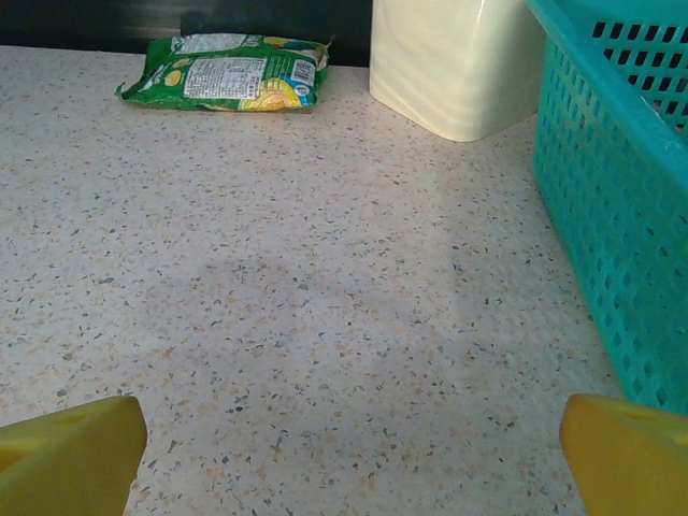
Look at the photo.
Where along the depth axis is the spot at column 435, row 321, counting from the camera (meters)? -> roughly 0.206 meters
Find the depth of the spot at column 495, row 445. Answer in meters. -> roughly 0.166 meters
Which of the spot at column 472, row 74 and the spot at column 400, row 413 is the camera farther from? -> the spot at column 472, row 74
